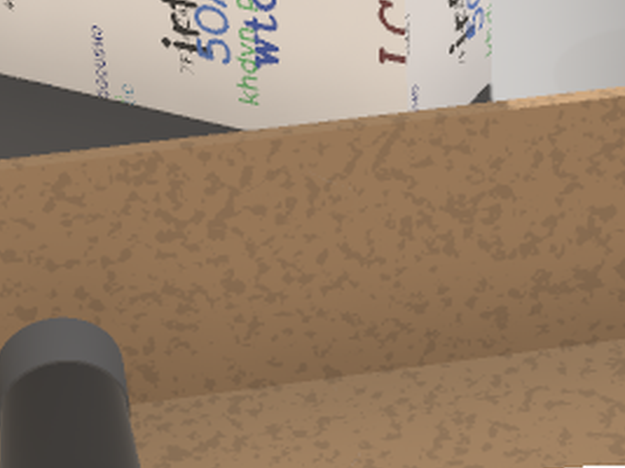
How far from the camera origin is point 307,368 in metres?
0.559

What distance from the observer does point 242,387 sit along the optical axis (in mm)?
558

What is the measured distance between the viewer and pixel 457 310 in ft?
1.825

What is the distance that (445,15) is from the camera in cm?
65.0

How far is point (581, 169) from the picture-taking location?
0.540 metres

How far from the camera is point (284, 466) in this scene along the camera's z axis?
1.746 feet

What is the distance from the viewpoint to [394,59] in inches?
24.94
